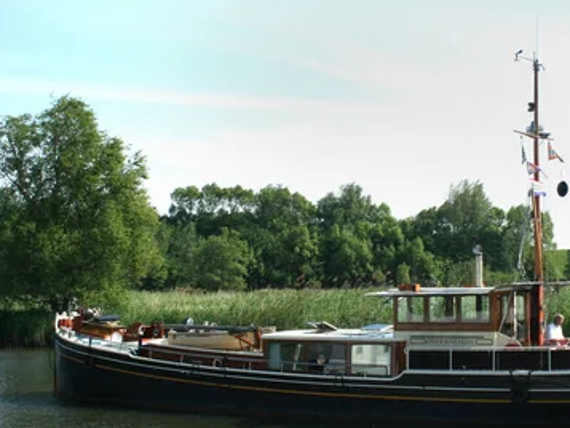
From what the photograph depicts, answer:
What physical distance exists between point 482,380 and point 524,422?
144 centimetres

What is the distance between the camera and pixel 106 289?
49395 mm

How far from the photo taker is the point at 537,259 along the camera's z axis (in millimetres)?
22206

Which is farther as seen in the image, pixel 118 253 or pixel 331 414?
pixel 118 253

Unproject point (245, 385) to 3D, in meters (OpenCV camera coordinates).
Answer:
(-1.07, 4.64, 24.98)

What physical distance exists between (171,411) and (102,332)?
16.5 ft

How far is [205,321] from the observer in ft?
136

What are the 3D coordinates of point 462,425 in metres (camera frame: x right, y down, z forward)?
(4.40, 5.25, 22.67)

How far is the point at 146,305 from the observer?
4838 centimetres

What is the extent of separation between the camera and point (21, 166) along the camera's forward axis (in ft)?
169

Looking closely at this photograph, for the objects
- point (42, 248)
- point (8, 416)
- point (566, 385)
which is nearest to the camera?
point (566, 385)

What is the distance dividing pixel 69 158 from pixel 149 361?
2578 cm

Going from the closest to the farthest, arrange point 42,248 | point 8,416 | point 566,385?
point 566,385 → point 8,416 → point 42,248

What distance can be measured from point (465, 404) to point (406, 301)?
3.01 m

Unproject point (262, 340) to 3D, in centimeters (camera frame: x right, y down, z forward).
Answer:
(-59, 342, 2486)

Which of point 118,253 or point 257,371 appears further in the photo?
point 118,253

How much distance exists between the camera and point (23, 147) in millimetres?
51322

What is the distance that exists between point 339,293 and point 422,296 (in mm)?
15478

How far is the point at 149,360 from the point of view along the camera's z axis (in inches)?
1047

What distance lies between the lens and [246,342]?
26.3 metres

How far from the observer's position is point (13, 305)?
51.4 m

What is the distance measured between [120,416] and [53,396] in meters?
4.76

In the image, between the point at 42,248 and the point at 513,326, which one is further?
the point at 42,248
